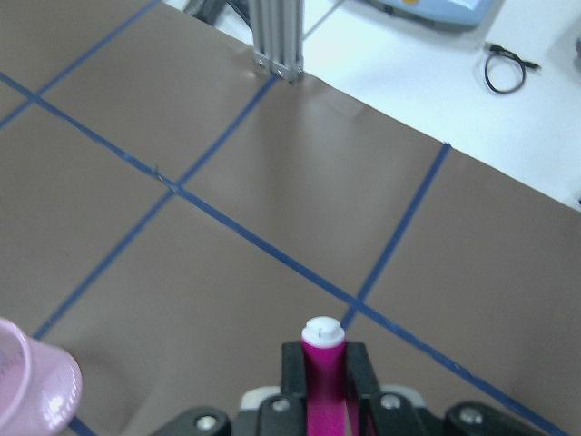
- Please tell me the depth of the surface at (266, 391) as seen from the camera.
a) 29.7cm b) 7.6cm c) 18.8cm d) 11.9cm
- d)
- camera to the surface at (124, 284) distance pls
a) 44.4cm b) 110.0cm c) 69.9cm
- a)
- Quick check: how far is the surface at (124, 284) from the surface at (545, 243)?
a) 46.1cm b) 67.8cm
- a)
- Out of the surface at (7, 413) and the surface at (545, 243), which one is the farther away?
a) the surface at (7, 413) b) the surface at (545, 243)
- b)
- Find the difference in distance from the camera, the surface at (339, 123) versus the surface at (523, 308).
a) 5.6cm b) 10.9cm
- b)
